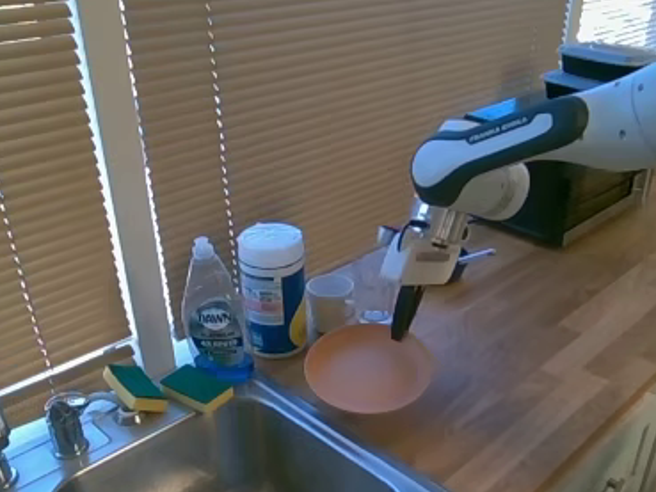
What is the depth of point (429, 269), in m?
1.10
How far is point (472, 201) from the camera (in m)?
0.95
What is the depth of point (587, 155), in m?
0.82
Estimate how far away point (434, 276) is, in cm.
113.0
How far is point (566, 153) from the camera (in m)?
0.83
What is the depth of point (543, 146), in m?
0.83
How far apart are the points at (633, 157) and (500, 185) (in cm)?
18.8
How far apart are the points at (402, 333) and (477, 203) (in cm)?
25.9
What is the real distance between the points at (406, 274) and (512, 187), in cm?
19.2
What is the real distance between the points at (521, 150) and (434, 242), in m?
0.26
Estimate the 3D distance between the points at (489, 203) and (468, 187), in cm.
5.9
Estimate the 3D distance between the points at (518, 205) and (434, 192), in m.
0.14
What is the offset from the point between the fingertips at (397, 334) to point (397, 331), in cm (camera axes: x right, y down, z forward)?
-0.1, -0.6, -1.0
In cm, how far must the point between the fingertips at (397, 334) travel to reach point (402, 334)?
1.3
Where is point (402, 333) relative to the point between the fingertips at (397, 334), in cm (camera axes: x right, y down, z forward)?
0.7, -0.3, -1.3
